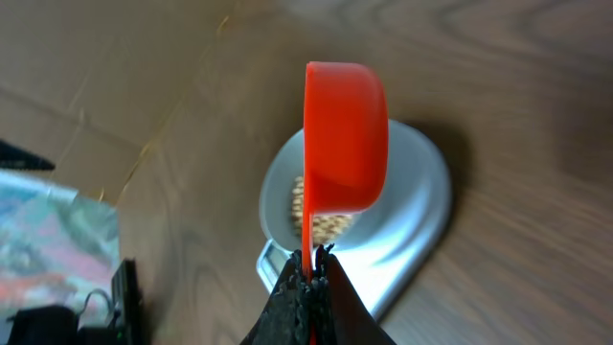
So how far away from us is the surface at <30, 202> in this picture in centimetres? Just the number.
86.2
I'd like to know which is nearer the camera: the surface at <427, 299> or the surface at <53, 248>.
surface at <427, 299>
Please tell me the depth of the surface at <521, 114> as seen from the camera. Measure in centimetres. Just the number.
24.8
Which object, the surface at <432, 204> or the surface at <330, 111>, has more distance to the camera?
surface at <432, 204>
Please tell me the depth of the surface at <106, 213> as seen from the camera. Measure in centimetres. Just the number.
97.6
